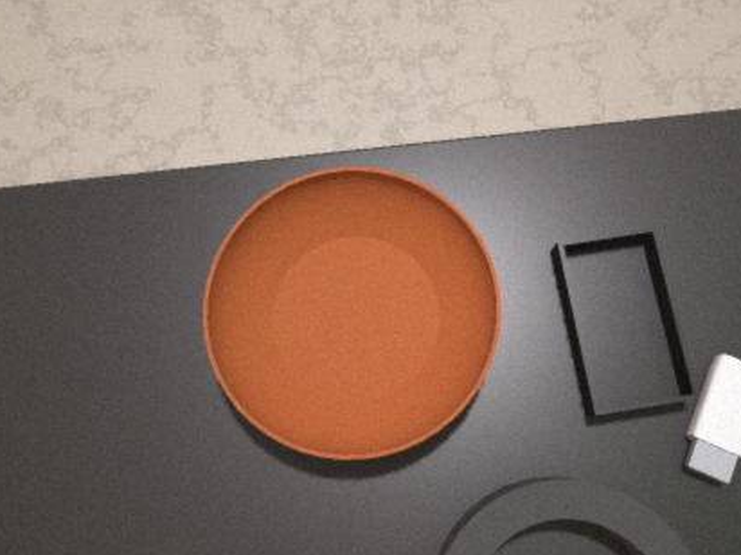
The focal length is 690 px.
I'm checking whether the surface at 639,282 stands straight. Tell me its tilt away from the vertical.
Approximately 90°.

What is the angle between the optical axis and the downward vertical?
Approximately 14°.

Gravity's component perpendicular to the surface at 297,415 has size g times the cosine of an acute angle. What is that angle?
Approximately 40°.

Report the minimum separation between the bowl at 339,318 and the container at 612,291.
Approximately 3cm.

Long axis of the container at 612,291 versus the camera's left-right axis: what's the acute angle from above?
Approximately 82°.

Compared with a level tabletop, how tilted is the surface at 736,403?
Approximately 0°.

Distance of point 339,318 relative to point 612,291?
Approximately 12cm.

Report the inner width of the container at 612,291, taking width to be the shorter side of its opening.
Approximately 4cm.

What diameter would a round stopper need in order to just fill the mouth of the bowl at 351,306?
Approximately 11cm.

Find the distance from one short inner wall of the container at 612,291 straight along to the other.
Approximately 7cm.

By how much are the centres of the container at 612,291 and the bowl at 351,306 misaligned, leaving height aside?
Approximately 11cm.

